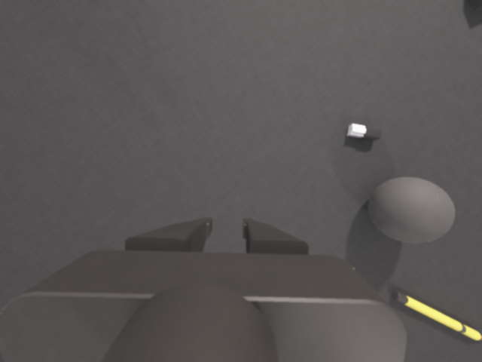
### how far forward must the claw go to be level with the surface at (451,7)
Answer in a sentence.
The gripper's remaining advance to be level with the surface at (451,7) is 100 mm.

### From the wrist camera, does the plug show up left or right of the gripper? Answer in a sentence.
To bring the tool in line with the plug, nudge it right.

### how far is the ball off the gripper centerline, left or right? Answer in a sentence.
Compared with the fingertips, the ball sits off to the side by 163 mm to the right.

### Which side would I find the pen on relative to my fingers, left or right? Answer in a sentence.
To grasp the pen, the jaws have to slide right.

### Tell me the up/down offset of the plug relative to the end effector's line of sight in the wrist image. Answer in a sentence.
Aligning the fingers with the plug, as seen in the wrist camera, takes a vertical move of 80 mm up.

